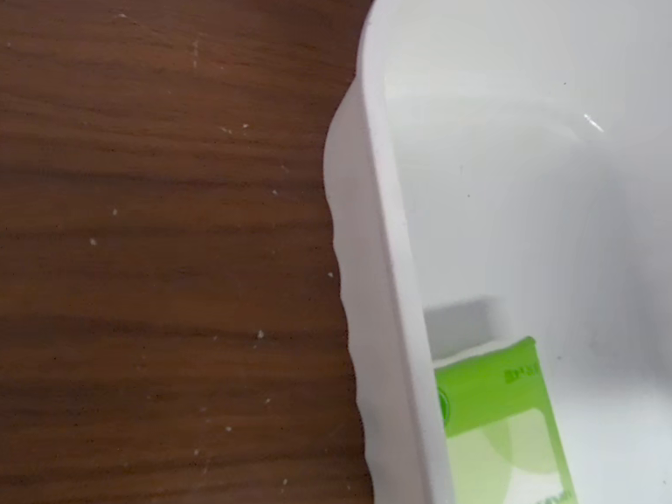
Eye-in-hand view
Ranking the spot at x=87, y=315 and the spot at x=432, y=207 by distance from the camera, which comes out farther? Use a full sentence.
Between the spot at x=432, y=207 and the spot at x=87, y=315, the one that lies farther from the camera is the spot at x=432, y=207.
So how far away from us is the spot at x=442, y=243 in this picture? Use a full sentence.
The distance from the camera to the spot at x=442, y=243 is 8.4 inches.
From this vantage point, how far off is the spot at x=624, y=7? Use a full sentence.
In camera coordinates, the spot at x=624, y=7 has a depth of 7.6 inches.
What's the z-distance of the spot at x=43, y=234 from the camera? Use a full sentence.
The camera sees the spot at x=43, y=234 at a depth of 6.7 inches.
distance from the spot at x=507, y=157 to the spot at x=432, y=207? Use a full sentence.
The distance from the spot at x=507, y=157 to the spot at x=432, y=207 is 1.6 inches.
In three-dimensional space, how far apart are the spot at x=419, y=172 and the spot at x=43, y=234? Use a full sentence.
Between the spot at x=419, y=172 and the spot at x=43, y=234, the distance is 4.9 inches.
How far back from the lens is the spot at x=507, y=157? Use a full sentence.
Measured from the camera, the spot at x=507, y=157 is 9.1 inches away.
